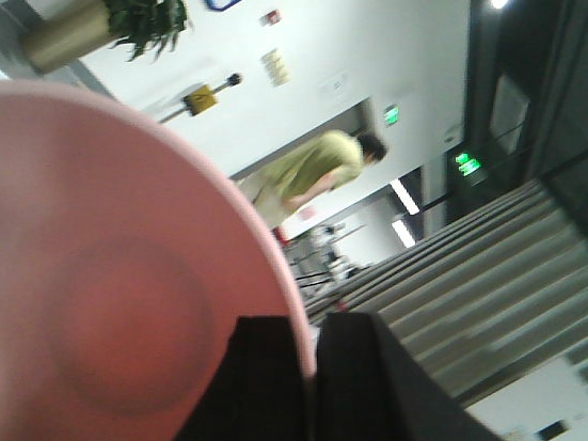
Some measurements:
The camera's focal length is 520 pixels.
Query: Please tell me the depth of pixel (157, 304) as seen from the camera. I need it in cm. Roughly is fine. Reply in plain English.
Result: Depth: 16 cm.
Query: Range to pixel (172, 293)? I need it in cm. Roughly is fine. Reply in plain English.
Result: Around 16 cm.
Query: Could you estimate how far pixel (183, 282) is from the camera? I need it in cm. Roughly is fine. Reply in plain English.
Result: It's 16 cm away.
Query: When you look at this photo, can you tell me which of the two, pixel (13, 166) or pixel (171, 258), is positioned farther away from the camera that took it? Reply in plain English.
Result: Pixel (171, 258), by depth.
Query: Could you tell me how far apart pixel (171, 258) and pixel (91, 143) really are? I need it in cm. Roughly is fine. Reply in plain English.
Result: Around 4 cm, point to point.
